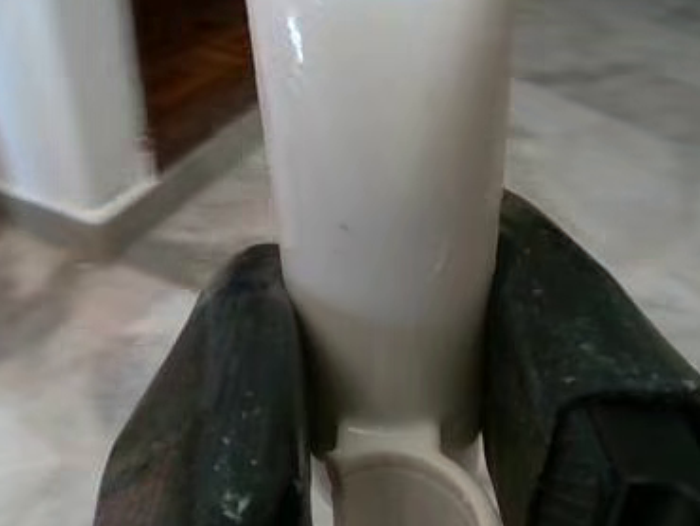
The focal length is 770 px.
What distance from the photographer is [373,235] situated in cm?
6.7

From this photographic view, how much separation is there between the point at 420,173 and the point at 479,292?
0.014 m

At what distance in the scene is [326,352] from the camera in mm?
74

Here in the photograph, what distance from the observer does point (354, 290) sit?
0.070 metres

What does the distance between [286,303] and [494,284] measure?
20 mm

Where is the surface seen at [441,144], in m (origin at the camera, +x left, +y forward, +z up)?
(-0.007, 0.064, 0.010)

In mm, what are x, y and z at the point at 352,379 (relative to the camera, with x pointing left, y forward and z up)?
(0, 74, -11)

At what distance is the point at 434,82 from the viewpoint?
6.2 centimetres

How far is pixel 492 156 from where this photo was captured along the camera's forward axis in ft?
0.224

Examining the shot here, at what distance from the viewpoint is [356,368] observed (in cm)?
7.3

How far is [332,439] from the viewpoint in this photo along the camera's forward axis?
78 millimetres

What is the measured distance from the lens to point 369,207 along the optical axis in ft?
0.216

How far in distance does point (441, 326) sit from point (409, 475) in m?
0.015

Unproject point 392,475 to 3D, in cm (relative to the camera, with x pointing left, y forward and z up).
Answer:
(-0.4, 7.4, -2.0)

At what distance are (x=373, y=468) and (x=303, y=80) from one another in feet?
0.121

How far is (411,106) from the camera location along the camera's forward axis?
0.062 meters
